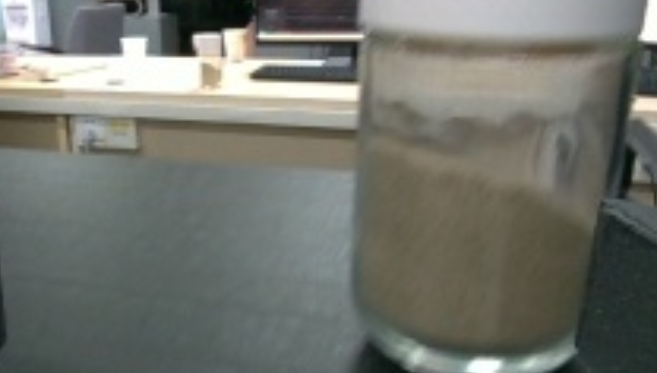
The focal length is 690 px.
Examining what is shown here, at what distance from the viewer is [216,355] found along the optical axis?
177mm

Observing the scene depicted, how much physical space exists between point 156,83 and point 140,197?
4.595 ft

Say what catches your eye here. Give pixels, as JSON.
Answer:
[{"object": "grey-powder jar", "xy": [484, 181]}]

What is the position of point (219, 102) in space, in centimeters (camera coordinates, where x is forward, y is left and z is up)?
(150.0, 24.4, 18.5)

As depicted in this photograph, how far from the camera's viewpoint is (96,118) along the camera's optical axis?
1553 millimetres

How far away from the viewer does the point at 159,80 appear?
169.8 cm

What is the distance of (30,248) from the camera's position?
0.772 feet

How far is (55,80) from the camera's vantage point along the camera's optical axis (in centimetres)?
165.5

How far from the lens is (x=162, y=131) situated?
1.563 meters

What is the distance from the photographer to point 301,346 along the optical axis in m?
0.184

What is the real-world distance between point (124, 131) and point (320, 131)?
46.9 cm

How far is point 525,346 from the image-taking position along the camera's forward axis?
0.527 feet

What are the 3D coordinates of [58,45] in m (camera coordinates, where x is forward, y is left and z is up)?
(4.134, 1.711, 0.893)

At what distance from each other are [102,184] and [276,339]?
0.158m
